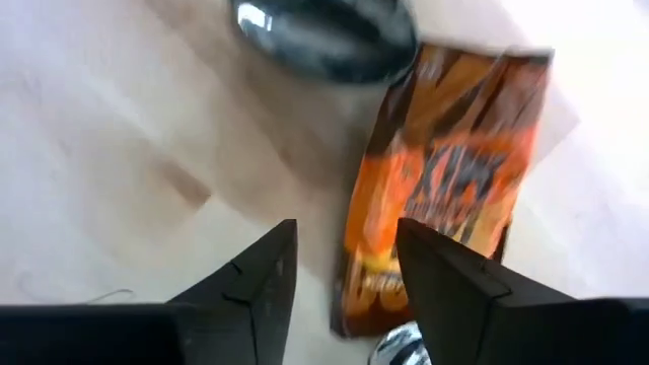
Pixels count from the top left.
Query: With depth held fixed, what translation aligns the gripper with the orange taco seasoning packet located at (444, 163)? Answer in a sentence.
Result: Shift 3 cm right and 2 cm up.
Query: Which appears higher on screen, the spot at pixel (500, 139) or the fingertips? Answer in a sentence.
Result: In the picture, the spot at pixel (500, 139) appears higher than the fingertips.
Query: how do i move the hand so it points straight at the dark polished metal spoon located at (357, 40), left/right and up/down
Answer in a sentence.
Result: You'd go 0 cm right and 6 cm up.
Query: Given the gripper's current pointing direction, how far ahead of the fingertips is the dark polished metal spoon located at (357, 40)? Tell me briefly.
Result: 2 cm ahead.
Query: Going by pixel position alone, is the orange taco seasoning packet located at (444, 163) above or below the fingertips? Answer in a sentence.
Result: In the camera image, the orange taco seasoning packet located at (444, 163) is above the fingertips.
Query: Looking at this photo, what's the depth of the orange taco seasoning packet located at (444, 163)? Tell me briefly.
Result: Roughly 12 cm.
